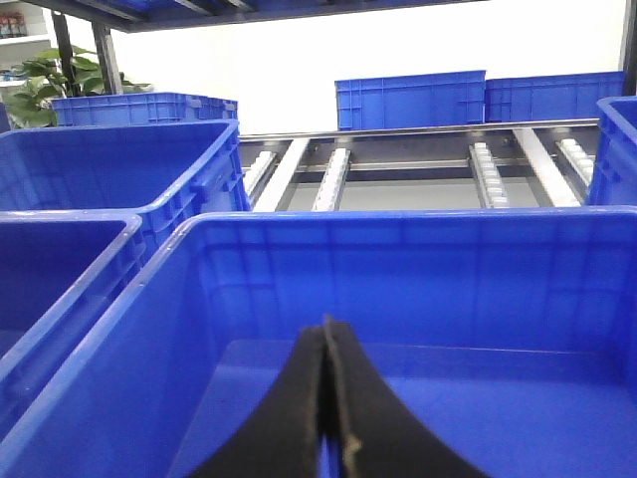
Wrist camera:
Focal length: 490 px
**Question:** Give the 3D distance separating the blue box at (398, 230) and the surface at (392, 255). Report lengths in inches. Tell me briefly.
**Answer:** Going straight from the blue box at (398, 230) to the surface at (392, 255) covers 1.1 in.

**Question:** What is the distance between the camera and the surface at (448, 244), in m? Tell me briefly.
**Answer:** The surface at (448, 244) appears at a camera distance of 0.458 m.

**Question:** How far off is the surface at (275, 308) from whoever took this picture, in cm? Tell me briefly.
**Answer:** Measured from the camera, the surface at (275, 308) is 52.7 cm away.

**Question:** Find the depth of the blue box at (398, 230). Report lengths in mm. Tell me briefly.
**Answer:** In camera coordinates, the blue box at (398, 230) has a depth of 459 mm.

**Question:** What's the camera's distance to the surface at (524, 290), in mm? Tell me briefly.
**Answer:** The range from the camera to the surface at (524, 290) is 470 mm.

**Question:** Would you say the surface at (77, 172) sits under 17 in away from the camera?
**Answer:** nope

